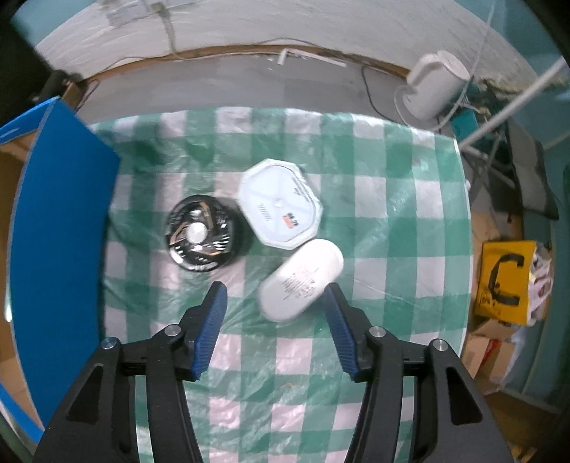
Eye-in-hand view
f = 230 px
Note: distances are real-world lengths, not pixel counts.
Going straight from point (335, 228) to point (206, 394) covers 19.5 cm.
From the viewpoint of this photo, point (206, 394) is 16.3 cm away.
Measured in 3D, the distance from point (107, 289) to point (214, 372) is 13.7 cm.
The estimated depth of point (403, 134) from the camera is 17.8 cm.
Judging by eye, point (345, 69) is 63.6 cm from the camera.
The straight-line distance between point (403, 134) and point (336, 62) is 69.7 cm.
